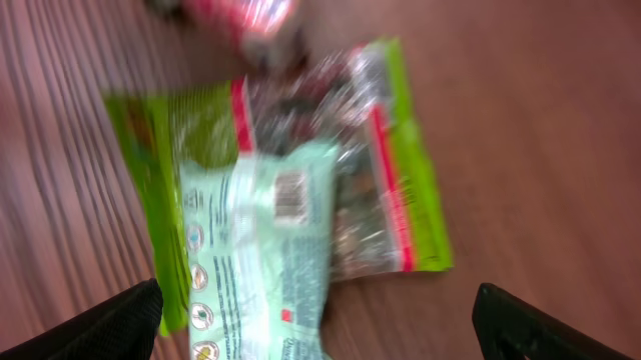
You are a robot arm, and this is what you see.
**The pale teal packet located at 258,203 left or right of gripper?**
left

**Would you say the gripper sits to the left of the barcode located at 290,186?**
no

